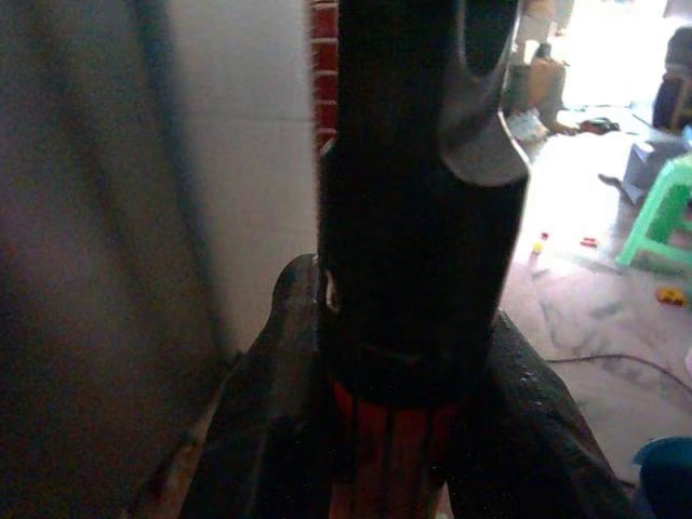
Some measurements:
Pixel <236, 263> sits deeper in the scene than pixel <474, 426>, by 92.3 cm.
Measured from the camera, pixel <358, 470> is 6.8 cm away.
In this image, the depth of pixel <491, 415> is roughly 6.1 cm.
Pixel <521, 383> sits 6.2 cm from the camera.
